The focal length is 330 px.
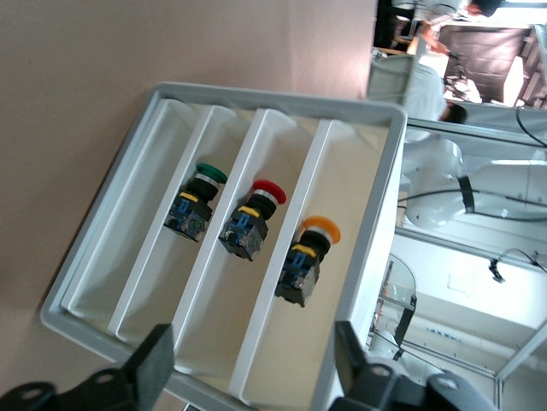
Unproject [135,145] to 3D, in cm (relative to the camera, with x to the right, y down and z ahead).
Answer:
(-15.8, -7.1, 37.1)

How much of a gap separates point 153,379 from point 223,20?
0.483 meters

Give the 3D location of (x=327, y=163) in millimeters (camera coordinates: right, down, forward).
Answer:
(50, -44, 320)

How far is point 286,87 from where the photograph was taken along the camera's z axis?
28.26 inches

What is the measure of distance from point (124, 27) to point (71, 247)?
0.767 feet

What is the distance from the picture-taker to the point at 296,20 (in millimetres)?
680

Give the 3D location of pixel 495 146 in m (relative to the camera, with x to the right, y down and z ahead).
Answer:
(0.853, -0.242, 1.278)

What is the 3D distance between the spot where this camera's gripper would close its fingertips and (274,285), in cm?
9.9

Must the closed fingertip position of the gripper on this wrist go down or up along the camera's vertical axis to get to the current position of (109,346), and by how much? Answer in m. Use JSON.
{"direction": "down", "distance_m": 0.059}

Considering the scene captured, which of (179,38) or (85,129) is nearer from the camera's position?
(85,129)

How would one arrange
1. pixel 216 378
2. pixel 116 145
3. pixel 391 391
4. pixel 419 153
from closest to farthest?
pixel 391 391 < pixel 216 378 < pixel 116 145 < pixel 419 153

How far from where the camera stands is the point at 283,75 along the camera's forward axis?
69.0 cm

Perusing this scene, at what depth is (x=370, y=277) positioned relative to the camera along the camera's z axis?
0.297 m

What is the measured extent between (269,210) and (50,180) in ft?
0.684

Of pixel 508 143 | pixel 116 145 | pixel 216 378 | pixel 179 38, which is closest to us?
pixel 216 378

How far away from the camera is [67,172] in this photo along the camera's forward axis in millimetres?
320

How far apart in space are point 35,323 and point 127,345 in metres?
0.113

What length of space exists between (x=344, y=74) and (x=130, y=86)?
873 mm

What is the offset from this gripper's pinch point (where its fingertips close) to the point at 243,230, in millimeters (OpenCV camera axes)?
(-21, -42, 146)

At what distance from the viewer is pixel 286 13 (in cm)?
63.3

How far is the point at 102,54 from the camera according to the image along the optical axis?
324 millimetres

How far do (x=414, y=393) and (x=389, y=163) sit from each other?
0.648ft

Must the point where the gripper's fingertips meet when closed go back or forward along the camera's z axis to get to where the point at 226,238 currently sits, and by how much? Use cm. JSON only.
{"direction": "forward", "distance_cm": 14.5}

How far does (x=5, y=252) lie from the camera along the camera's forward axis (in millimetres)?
288

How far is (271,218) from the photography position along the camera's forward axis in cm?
34.7

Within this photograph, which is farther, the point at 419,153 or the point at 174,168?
the point at 419,153

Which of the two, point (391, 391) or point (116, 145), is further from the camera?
point (116, 145)
